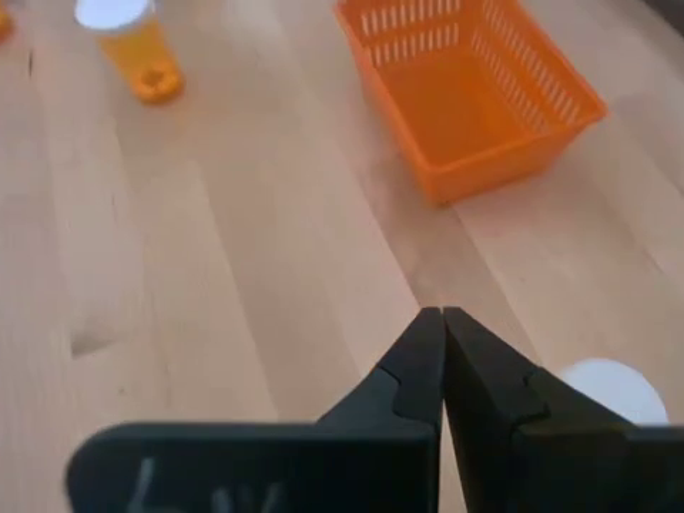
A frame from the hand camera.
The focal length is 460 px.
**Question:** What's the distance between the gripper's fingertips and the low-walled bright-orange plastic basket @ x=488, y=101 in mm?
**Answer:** 264

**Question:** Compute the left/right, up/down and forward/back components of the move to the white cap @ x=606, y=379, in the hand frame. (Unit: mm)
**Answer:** 76 right; 56 down; 60 forward

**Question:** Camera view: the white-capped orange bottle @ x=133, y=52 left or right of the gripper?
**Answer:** left

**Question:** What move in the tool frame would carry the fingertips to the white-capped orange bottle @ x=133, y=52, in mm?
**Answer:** 179 left; 75 up; 230 forward

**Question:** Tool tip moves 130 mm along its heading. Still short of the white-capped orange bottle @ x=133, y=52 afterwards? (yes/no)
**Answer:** Yes

